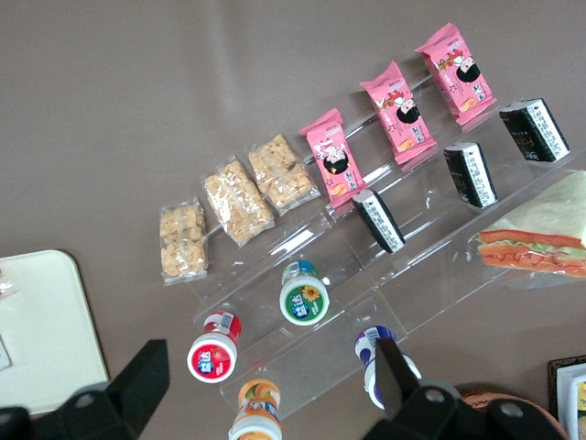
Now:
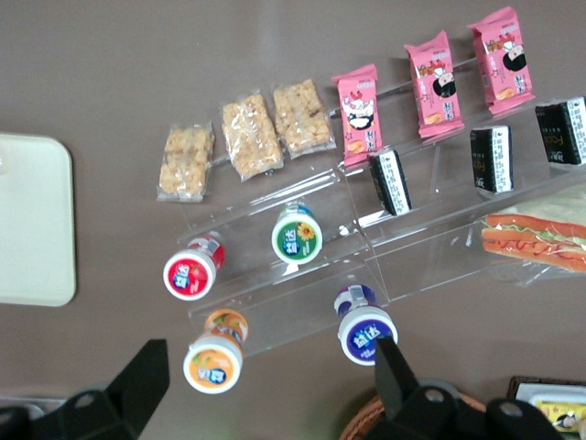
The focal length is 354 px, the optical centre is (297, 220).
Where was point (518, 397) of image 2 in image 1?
[559, 382]
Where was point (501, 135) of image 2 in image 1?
[472, 153]
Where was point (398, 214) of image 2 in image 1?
[394, 250]
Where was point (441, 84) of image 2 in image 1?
[405, 112]
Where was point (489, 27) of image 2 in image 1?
[436, 48]
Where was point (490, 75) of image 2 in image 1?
[448, 91]
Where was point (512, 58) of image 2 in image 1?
[465, 70]
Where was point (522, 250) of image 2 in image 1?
[520, 262]
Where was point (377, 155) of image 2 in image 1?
[360, 201]
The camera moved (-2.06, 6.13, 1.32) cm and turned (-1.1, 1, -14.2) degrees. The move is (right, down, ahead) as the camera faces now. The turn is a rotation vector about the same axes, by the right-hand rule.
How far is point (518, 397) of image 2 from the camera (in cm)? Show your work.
In image 1: (559, 382)
Lens distortion: small
With the camera's turn undone = (559, 382) rotated by (1.1, -1, 14.2) degrees = (501, 429)
Parallax in y = 429 − 397 = 32 px
Pixels from centre = 429 − 220 = 209 px
Depth = (focal length × move down − pixels from centre × move ahead) ÷ parallax = (354 × 6.13 − 209 × 1.32) ÷ 32 = (2170.02 − 275.88) ÷ 32 = 1894.14 ÷ 32 = 59.2 cm
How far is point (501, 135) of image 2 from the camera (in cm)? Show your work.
In image 1: (472, 153)
Lens distortion: small
With the camera's turn undone = (472, 153) rotated by (1.1, -1, 14.2) degrees = (477, 191)
Parallax in y = 191 − 135 = 56 px
Pixels from centre = 191 − 220 = -29 px
Depth = (focal length × move down − pixels from centre × move ahead) ÷ parallax = (354 × 6.13 − (-29) × 1.32) ÷ 56 = (2170.02 − (-38.28)) ÷ 56 = 2208.3 ÷ 56 = 39.4 cm
